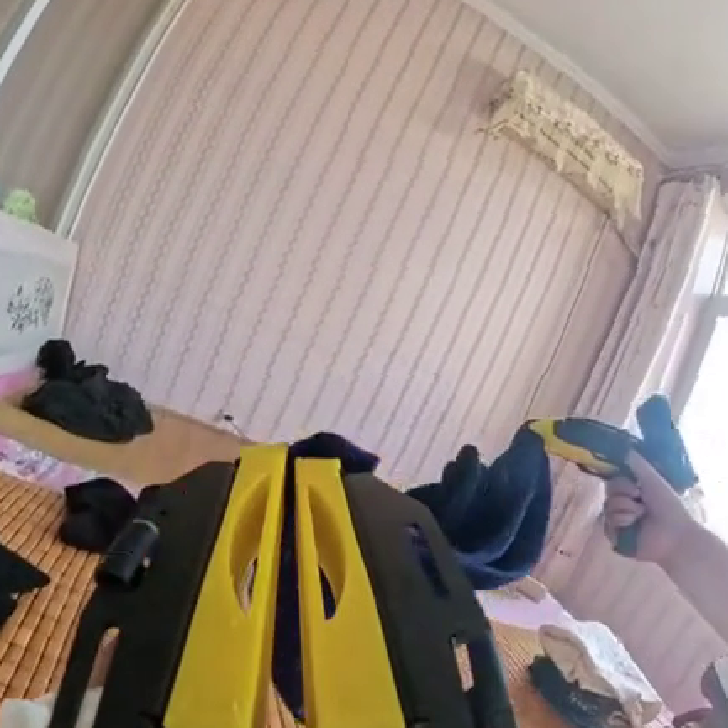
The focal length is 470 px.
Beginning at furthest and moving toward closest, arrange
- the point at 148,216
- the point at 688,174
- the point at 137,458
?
the point at 688,174 → the point at 148,216 → the point at 137,458

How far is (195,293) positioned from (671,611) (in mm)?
2946

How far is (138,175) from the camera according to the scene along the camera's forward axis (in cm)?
207.9

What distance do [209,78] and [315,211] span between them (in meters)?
0.876

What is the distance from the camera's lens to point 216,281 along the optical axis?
2310mm

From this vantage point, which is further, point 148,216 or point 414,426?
point 414,426

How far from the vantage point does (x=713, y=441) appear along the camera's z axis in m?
2.583

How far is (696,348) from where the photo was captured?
2.823 meters

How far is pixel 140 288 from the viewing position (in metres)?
2.192

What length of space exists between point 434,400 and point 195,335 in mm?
1416

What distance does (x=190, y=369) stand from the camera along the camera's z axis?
2354mm

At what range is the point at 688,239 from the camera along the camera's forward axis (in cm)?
261.7

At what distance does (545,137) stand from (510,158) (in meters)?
0.247

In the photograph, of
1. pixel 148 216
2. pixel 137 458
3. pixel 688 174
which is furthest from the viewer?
pixel 688 174

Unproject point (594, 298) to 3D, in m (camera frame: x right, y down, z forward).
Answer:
(1.541, -0.473, 3.016)

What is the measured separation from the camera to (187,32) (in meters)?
2.003

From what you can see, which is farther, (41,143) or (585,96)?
(585,96)

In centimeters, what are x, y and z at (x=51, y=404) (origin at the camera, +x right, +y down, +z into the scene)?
(-118.2, 11.7, 154.2)

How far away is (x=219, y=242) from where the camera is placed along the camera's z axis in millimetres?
2277

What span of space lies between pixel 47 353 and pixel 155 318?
1.895ft

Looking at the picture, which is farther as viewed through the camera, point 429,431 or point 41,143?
point 429,431

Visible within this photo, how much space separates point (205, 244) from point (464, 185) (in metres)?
1.444

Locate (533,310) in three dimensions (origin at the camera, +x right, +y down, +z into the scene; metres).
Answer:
(1.057, -0.353, 2.893)
